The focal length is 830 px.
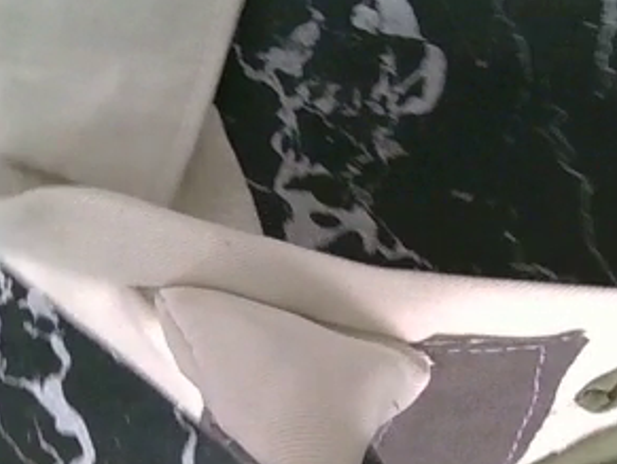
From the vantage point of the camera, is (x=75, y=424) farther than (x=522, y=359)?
Yes

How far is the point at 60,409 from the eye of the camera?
10.42 inches

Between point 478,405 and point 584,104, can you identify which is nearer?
point 478,405

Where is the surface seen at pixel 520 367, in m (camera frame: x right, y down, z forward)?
(0.045, 0.029, 0.174)

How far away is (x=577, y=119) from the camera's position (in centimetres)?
25.0

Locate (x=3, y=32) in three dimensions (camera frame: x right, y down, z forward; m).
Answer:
(-0.085, -0.055, 0.243)

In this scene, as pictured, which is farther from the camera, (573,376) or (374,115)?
(374,115)

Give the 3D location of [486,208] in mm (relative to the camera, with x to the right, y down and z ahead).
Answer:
(54, -7, 253)

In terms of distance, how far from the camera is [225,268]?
16.1 cm

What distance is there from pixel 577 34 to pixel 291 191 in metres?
0.10

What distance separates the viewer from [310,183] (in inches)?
10.04

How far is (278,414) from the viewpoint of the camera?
12.8 cm

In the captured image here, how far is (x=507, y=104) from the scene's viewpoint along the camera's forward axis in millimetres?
251

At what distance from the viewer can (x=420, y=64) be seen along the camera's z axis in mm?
251

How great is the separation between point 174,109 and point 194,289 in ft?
0.30

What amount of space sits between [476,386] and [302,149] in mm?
106

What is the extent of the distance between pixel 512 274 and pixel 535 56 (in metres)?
0.06

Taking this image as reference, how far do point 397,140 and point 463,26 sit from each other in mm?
37

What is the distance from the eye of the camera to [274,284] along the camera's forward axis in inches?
6.27

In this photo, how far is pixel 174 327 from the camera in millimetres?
158

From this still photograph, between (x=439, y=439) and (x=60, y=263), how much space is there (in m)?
0.09
